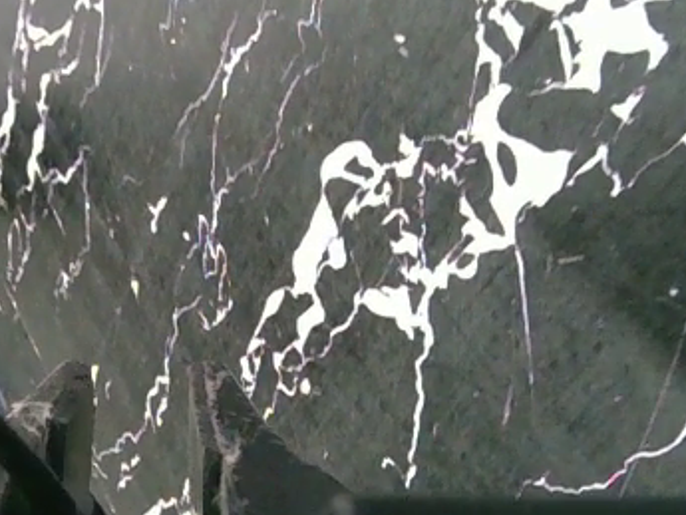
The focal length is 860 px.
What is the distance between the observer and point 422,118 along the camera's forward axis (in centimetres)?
21.6

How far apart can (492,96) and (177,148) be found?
0.417 feet

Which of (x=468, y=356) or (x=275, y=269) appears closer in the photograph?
(x=468, y=356)

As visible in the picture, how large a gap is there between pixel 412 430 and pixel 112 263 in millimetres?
159

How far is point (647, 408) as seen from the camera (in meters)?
0.18

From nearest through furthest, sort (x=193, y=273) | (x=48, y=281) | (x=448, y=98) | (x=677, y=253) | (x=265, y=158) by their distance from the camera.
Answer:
(x=677, y=253) < (x=448, y=98) < (x=265, y=158) < (x=193, y=273) < (x=48, y=281)

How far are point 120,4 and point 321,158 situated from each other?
120 millimetres

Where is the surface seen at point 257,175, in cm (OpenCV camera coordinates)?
(-2.7, -2.5, 26.3)

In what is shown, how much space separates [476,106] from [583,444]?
0.254 ft

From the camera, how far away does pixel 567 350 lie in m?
0.20

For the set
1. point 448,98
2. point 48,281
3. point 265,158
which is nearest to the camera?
point 448,98

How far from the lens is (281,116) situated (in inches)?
9.93

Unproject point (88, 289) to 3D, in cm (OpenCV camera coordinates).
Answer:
(-10.8, 1.3, 35.4)

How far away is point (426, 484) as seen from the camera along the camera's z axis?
0.751 ft

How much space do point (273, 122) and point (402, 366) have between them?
8.1 centimetres

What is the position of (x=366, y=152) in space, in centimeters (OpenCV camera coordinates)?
(0.5, -2.7, 23.0)

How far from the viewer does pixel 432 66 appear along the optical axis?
21.3cm

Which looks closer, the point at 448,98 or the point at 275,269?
the point at 448,98

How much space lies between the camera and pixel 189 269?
0.969 ft

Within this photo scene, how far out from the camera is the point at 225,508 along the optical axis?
8.3cm

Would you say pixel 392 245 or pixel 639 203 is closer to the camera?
pixel 639 203

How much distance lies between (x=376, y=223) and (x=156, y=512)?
0.563ft

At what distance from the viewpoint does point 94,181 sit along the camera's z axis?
34.0 cm
